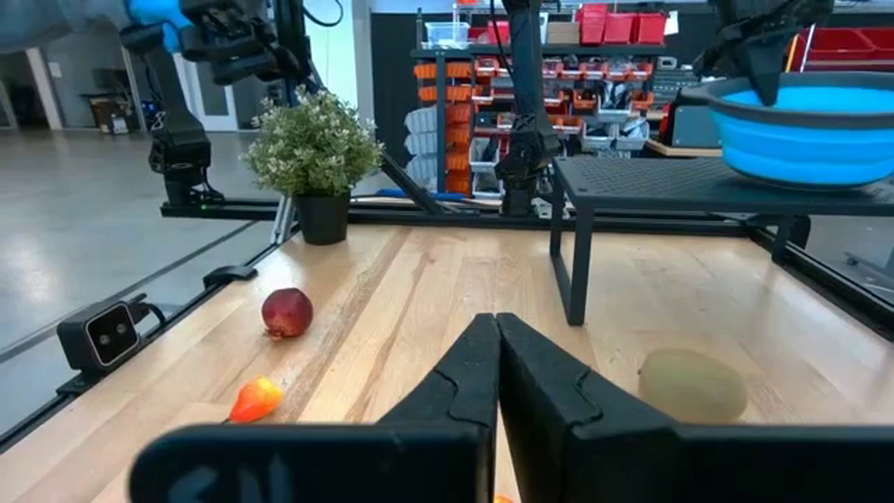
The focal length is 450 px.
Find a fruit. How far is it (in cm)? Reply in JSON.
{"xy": [287, 309], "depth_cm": 42.5}
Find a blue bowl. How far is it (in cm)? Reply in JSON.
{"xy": [812, 141], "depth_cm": 39.4}
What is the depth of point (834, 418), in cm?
33.3
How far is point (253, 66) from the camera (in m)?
0.59
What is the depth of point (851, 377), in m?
0.38
